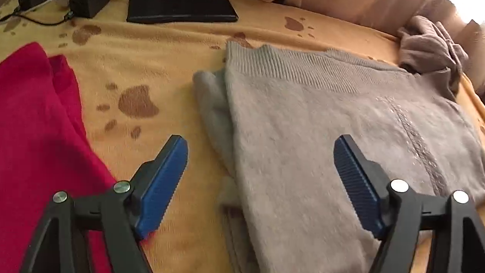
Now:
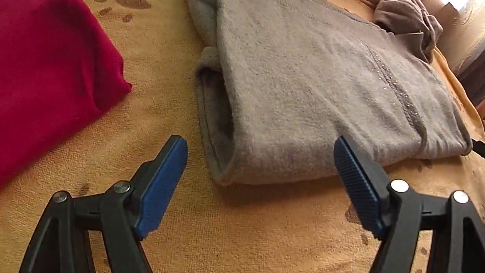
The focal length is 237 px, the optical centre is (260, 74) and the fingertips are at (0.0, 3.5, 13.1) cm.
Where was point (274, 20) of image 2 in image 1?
[296, 114]
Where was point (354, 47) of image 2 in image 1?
[382, 118]
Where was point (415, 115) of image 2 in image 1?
[443, 185]
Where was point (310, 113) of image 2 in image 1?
[337, 240]
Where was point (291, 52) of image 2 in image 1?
[317, 160]
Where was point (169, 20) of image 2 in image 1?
[181, 129]
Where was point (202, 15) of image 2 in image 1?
[217, 132]
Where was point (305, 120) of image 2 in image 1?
[331, 247]
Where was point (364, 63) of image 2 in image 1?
[393, 137]
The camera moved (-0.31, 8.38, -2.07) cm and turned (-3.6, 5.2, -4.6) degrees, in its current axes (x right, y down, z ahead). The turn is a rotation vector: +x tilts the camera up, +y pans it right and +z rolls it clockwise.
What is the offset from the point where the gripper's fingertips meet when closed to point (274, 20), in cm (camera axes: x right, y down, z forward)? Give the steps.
Match in image 1: (296, 114)
Lens distortion: small
With the camera's turn undone = (296, 114) rotated by (3.6, -5.2, 4.6) degrees = (271, 100)
Shift in y = 100 - 20 = 80 px
Pixels from centre = 100 - 74 = 26 px
Depth = (focal length · move down - pixels from centre · move ahead) / shift = (237 · 8.38 - 26 · (-2.07)) / 80 = (1986.06 - (-53.82)) / 80 = 2039.88 / 80 = 25.5 cm
Right of the camera = (x - centre x) · depth / focal length = (274 - 260) · 25.5 / 237 = 1.5 cm
Down from the camera = (y - centre y) · depth / focal length = (20 - 74) · 25.5 / 237 = -5.8 cm
Offset = (right, down, depth) - fingertips = (1.5, -5.8, 25.5) - (0.0, 3.5, 13.1) = (1.5, -9.3, 12.4) cm
Between the fingers? no
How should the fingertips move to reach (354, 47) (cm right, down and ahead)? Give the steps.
Match in image 1: (382, 118)
Lens distortion: too large to triangulate
Estimated depth ≈ 30.3 cm
Right of the camera ≈ 12.8 cm
Down from the camera ≈ -3.7 cm
Offset = (right, down, depth) - fingertips = (12.8, -3.7, 30.3) - (0.0, 3.5, 13.1) = (12.8, -7.2, 17.2) cm
Between the fingers? no
